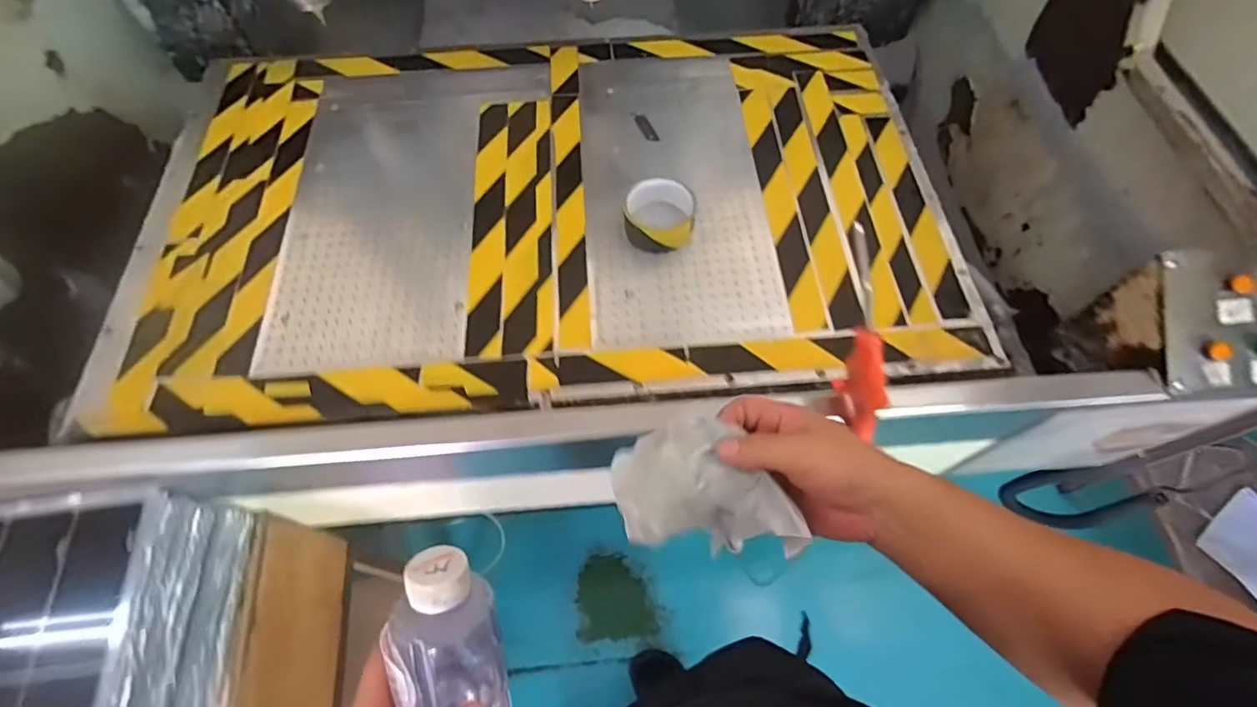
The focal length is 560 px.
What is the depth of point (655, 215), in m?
0.650
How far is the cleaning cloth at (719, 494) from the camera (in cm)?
40.5
